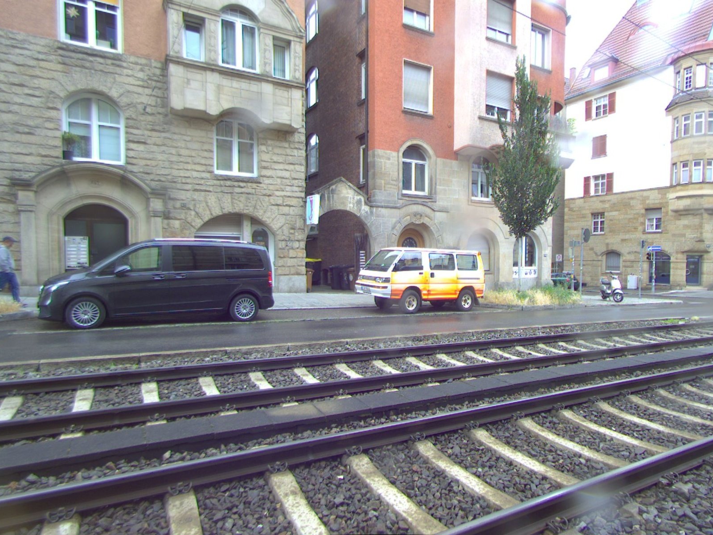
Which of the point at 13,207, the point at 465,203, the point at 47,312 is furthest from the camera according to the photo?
the point at 465,203

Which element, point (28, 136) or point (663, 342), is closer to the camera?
point (663, 342)

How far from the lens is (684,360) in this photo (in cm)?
721

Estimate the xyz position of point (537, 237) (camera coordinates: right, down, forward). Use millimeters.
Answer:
(9519, -1494, 22464)

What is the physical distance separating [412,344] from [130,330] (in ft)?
19.8

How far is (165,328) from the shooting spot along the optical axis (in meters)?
9.78

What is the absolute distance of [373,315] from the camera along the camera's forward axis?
12225 mm

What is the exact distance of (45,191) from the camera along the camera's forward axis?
42.6 ft

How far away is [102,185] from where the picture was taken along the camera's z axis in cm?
1361

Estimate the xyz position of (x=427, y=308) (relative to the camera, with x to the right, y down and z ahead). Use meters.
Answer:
(2.25, 1.25, 13.68)

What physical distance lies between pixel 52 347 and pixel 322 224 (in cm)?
1594

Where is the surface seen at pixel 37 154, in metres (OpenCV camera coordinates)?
(-8.89, -3.04, 12.92)

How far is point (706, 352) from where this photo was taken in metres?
7.73

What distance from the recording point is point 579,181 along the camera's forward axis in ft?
127

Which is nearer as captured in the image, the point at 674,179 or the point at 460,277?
the point at 460,277

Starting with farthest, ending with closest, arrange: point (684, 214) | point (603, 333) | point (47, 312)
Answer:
point (684, 214) → point (603, 333) → point (47, 312)

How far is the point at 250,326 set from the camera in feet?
35.3

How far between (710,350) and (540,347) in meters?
3.05

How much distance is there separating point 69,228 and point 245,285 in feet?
22.0

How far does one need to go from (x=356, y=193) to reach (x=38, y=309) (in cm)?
1101

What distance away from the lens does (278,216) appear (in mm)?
16046

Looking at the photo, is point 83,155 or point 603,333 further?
point 83,155

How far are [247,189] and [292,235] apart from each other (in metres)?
2.18
